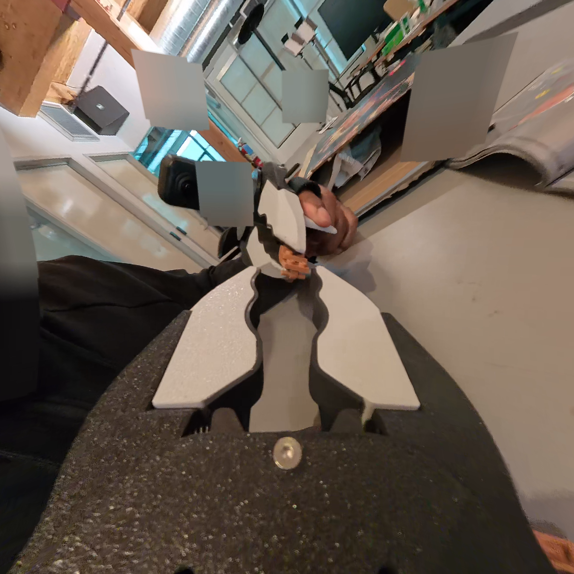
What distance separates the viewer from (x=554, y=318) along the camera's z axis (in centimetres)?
12.5

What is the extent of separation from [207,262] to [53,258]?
1579 mm

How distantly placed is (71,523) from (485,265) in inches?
8.89

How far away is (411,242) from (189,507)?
257 mm

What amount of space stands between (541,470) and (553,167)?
0.577ft

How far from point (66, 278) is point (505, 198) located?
452 mm

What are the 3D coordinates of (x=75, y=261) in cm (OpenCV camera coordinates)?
(-28.3, -3.4, 32.2)

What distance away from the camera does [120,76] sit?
3.32 m

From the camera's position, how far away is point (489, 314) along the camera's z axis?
0.15 metres

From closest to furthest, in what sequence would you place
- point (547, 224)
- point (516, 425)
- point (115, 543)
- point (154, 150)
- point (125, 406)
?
point (115, 543), point (125, 406), point (516, 425), point (547, 224), point (154, 150)

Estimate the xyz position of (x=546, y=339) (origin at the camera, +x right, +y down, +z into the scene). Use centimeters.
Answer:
(13.2, 2.6, 12.2)

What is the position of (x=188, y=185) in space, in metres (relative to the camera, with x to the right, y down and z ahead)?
(-0.091, -0.094, 0.222)

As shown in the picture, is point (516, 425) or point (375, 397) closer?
point (375, 397)

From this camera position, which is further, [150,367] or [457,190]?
[457,190]

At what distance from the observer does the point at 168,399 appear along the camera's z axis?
0.06 meters

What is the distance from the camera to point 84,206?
2421 mm

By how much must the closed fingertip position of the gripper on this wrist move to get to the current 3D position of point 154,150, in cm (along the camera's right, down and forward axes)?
(-233.7, -239.6, 411.0)

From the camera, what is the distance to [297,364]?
0.25m

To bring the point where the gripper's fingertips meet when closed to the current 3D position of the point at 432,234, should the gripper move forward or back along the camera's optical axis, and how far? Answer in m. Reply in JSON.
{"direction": "forward", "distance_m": 0.083}

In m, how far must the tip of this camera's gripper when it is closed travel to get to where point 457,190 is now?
0.21

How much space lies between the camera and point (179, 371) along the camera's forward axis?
2.76 inches

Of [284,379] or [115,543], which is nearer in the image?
[115,543]

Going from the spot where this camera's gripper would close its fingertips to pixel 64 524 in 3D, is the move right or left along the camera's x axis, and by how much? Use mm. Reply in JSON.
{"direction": "left", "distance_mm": 39}

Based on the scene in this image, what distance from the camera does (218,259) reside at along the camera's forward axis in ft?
12.02

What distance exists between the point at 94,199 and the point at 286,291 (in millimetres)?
3196

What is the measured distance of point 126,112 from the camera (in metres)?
3.52

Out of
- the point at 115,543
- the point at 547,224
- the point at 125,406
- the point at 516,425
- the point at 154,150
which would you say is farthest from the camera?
the point at 154,150
